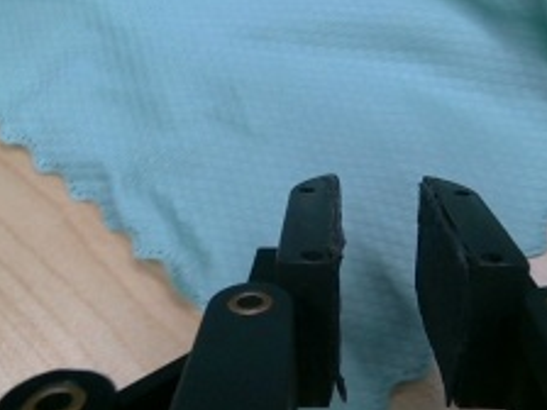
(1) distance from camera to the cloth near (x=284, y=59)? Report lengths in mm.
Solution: approximately 152 millimeters
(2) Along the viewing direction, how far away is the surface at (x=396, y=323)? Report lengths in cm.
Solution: approximately 11.0 centimeters
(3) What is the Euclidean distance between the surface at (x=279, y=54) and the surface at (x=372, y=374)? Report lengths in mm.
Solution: approximately 92 millimeters
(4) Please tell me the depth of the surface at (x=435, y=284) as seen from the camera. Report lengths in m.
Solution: approximately 0.083 meters
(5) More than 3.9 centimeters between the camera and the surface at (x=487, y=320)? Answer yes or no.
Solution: yes
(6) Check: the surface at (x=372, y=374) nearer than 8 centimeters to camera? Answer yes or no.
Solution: no
